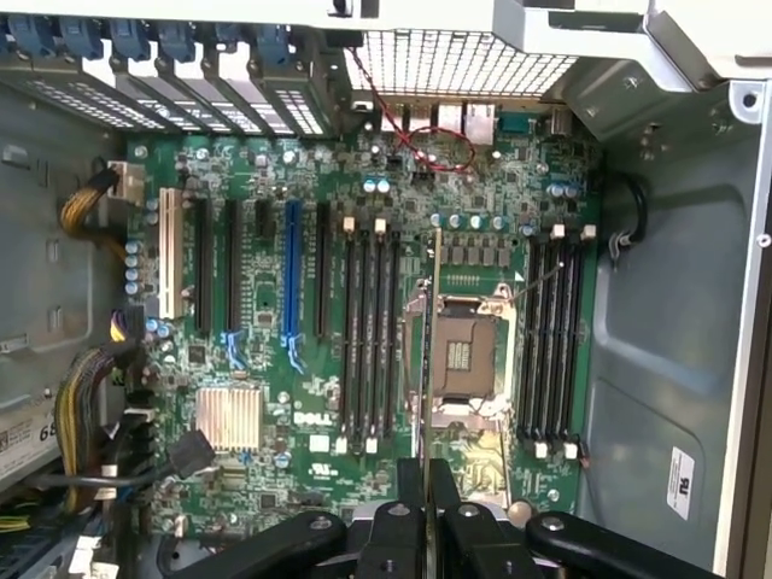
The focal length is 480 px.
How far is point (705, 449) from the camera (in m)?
0.21
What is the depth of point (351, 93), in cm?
28.6
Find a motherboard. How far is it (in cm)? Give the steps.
Location: (335, 292)
Opposite edges: (145, 338), (591, 310)
Size in pixels = √((591 - 145)² + (338 - 310)²) = 447 px
True size ≈ 30.5 cm
Depth = focal length · true size / size in pixels = 480 · 30.5 / 447 = 32.8 cm
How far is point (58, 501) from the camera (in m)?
0.28
